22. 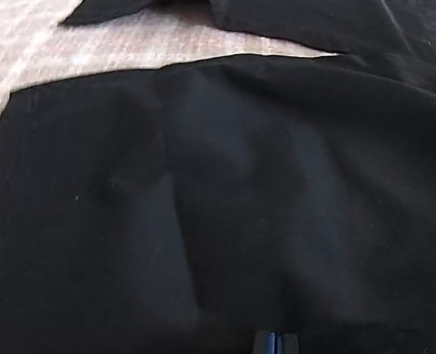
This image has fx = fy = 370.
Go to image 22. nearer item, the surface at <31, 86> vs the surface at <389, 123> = The surface at <389, 123>
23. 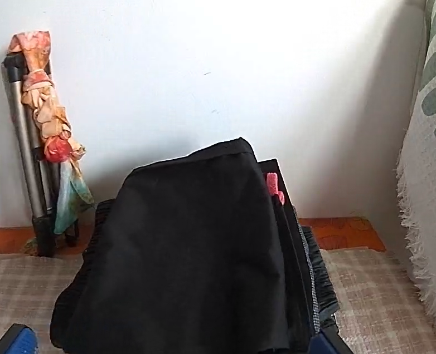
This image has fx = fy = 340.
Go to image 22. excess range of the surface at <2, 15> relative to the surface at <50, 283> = 163mm
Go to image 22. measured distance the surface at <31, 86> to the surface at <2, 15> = 167mm
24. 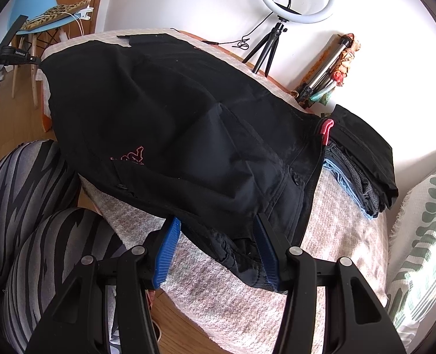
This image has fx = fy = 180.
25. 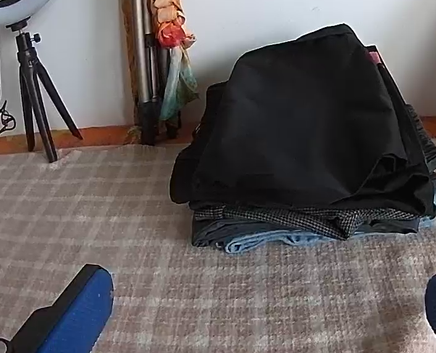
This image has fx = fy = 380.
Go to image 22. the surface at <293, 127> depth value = 177mm
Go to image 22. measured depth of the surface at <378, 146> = 172mm
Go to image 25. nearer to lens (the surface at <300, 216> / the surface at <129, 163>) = The surface at <300, 216>
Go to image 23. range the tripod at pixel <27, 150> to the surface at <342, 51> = 453mm
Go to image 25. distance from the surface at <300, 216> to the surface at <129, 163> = 297mm
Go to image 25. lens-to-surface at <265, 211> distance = 342mm
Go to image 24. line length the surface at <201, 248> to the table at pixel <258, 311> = 92mm
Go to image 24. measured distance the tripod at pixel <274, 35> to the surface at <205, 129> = 482mm
